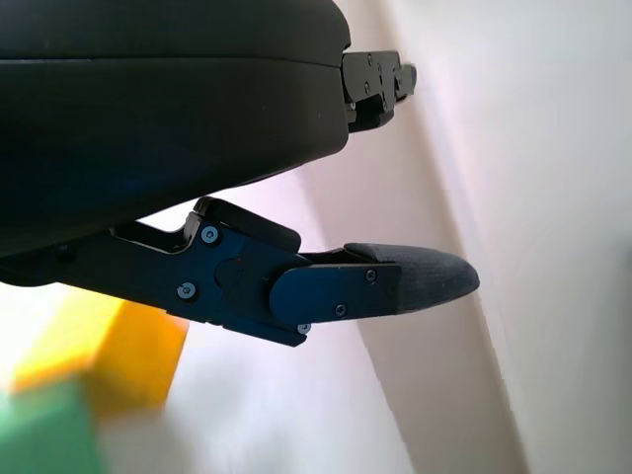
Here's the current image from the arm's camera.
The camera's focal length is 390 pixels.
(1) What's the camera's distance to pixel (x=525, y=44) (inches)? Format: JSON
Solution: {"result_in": 22.0}
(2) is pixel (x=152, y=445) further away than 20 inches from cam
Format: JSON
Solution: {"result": false}
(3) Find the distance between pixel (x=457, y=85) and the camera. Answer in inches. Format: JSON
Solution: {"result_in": 23.0}
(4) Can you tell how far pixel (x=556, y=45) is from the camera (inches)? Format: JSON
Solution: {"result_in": 21.9}
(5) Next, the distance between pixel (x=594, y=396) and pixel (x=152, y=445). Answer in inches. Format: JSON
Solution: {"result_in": 29.0}
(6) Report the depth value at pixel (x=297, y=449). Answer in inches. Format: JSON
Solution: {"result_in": 14.0}
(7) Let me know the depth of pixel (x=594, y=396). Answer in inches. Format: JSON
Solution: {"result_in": 25.8}
